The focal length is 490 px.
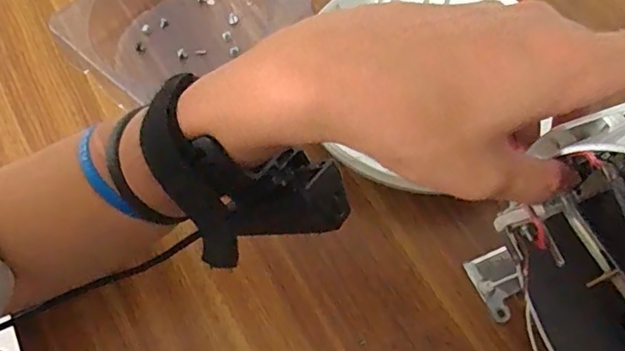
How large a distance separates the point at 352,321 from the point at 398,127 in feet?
0.630

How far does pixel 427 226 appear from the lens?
0.359 meters

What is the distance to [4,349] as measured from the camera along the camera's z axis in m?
0.509

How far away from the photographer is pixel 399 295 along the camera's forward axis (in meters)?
0.336

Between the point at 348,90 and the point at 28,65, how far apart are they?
0.386 meters

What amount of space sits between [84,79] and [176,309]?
0.741 ft

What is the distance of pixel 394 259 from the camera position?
0.348 m

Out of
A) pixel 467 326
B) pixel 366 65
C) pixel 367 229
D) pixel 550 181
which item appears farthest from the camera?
pixel 367 229

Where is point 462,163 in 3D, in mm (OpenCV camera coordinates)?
(58, -5, 187)

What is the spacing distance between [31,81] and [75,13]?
2.91 inches

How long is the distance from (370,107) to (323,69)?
0.021 meters

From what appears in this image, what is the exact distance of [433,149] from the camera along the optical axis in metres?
0.182

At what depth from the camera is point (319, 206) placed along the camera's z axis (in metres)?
0.244

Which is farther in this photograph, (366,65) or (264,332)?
(264,332)

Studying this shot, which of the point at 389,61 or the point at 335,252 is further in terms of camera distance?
the point at 335,252

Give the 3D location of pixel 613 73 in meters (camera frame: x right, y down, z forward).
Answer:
(0.108, -0.037, 0.175)

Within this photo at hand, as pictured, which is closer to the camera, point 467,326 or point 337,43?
point 337,43

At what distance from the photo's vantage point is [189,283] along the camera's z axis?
34.1cm

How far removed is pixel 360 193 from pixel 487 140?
18.8 centimetres

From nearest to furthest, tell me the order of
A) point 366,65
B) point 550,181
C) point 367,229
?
point 366,65 → point 550,181 → point 367,229

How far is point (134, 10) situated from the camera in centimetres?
46.0

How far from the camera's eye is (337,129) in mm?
176

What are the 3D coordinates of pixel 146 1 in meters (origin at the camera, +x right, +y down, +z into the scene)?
(-0.159, -0.168, 0.469)
